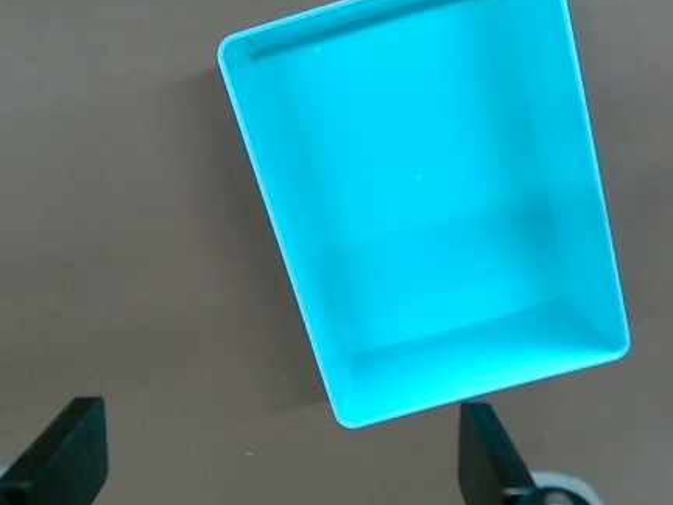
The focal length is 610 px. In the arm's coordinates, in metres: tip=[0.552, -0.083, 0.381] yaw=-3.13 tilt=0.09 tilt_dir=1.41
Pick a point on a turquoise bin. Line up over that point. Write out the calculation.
Turquoise bin: at (412, 114)
Where the gripper would land: (318, 174)
Gap right in the picture ~ 0.083 m
Gap up in the picture ~ 0.053 m
Picture right, in the arm's axes = (cos(yaw), sin(yaw)) = (cos(-3.13), sin(-3.13)) = (-1.000, -0.012)
Picture up, in the arm's axes = (-sin(yaw), cos(yaw)) = (0.012, -1.000)
Move = gap right * picture right + gap up * picture up = 0.083 * (-1.000, -0.012) + 0.053 * (0.012, -1.000) = (-0.082, -0.054) m
New position = tip + move = (0.552, -0.083) + (-0.082, -0.054) = (0.470, -0.137) m
Length of the move = sqrt((-0.082)**2 + (-0.054)**2) = 0.098 m
Already lined up (within 0.02 m)? 0.098 >= 0.02, so no
